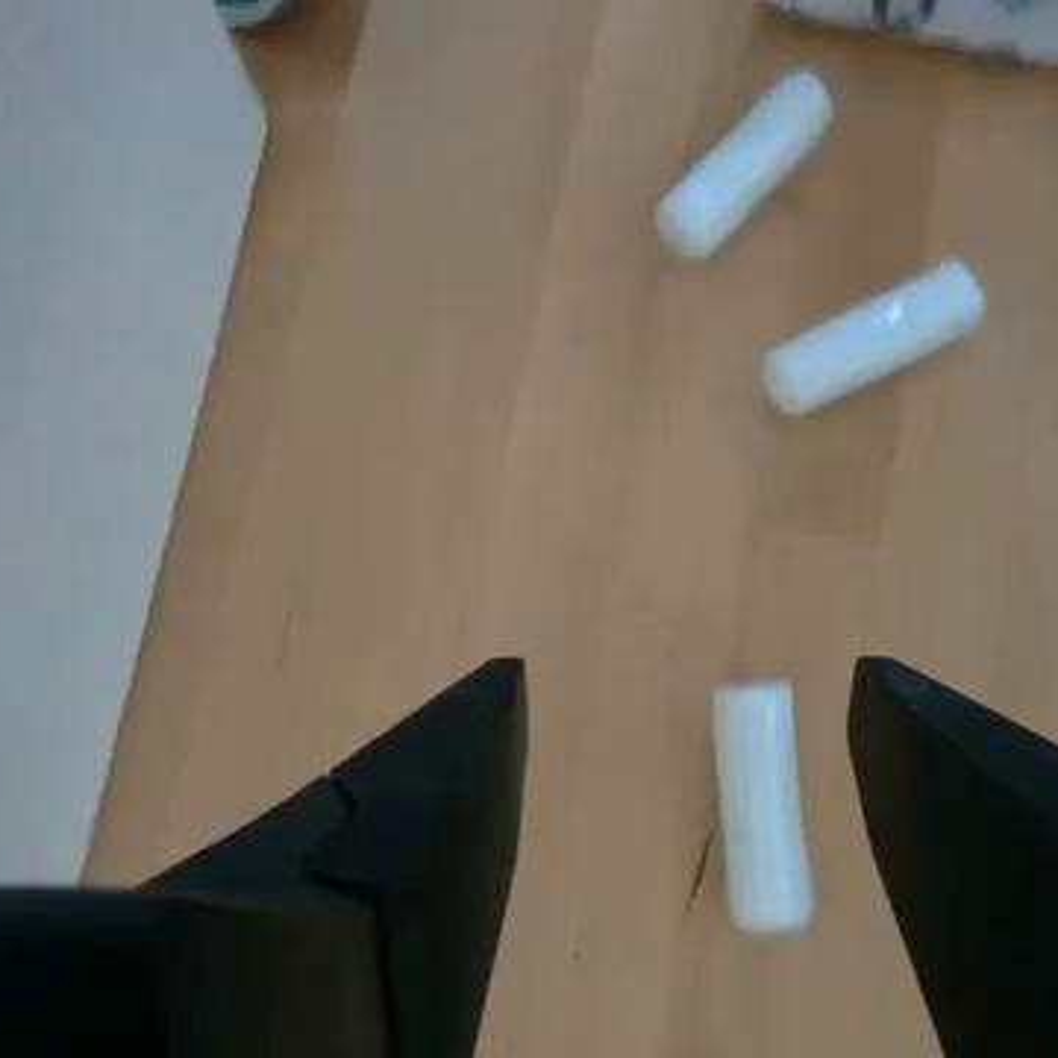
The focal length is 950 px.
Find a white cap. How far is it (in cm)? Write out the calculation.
Position in the image: (756, 759)
Edges: (749, 687), (774, 929)
Size in the image = sqrt((774 - 749)**2 + (929 - 687)**2) = 243 px
Real size ~ 8.2 cm
Depth = focal length * real size / size in the image = 950 * 8.2 / 243 = 32.1 cm
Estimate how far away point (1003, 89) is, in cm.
37.0
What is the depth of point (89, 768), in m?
0.340
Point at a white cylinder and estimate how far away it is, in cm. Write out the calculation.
Position in the image: (736, 174)
Edges: (669, 244), (822, 86)
Size in the image = sqrt((822 - 669)**2 + (244 - 86)**2) = 220 px
Real size ~ 7.9 cm
Depth = focal length * real size / size in the image = 950 * 7.9 / 220 = 34.1 cm
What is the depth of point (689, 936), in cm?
33.2
